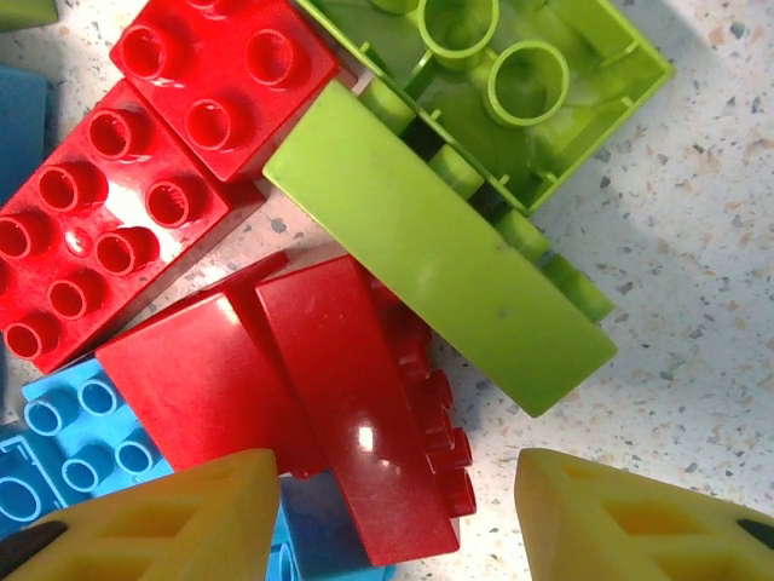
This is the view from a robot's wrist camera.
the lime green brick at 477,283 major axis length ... 6 cm
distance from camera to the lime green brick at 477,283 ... 8 cm
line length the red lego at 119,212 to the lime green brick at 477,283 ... 7 cm
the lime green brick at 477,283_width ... 2 cm
